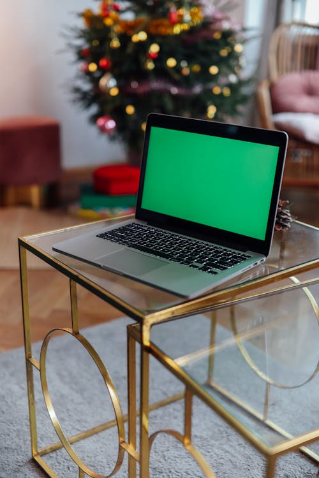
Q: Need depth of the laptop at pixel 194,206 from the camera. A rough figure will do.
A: Close to 156 centimeters.
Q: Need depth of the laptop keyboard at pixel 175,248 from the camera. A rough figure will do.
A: Close to 149 centimeters.
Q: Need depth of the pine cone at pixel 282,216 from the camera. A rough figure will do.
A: Close to 157 centimeters.
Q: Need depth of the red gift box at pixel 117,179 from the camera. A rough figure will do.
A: Close to 312 centimeters.
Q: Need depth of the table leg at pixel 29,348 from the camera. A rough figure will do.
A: Close to 166 centimeters.
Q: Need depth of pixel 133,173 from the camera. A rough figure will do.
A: Close to 316 centimeters.
